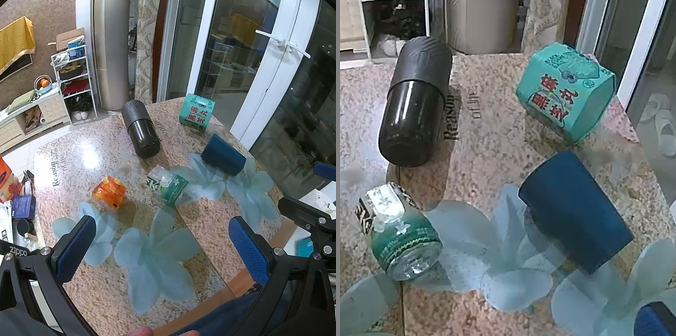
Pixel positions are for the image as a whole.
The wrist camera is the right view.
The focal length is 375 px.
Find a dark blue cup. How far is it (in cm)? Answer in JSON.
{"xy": [575, 212], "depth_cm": 35.5}
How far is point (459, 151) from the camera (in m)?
0.47
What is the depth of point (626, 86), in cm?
120.6
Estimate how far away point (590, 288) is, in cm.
37.3
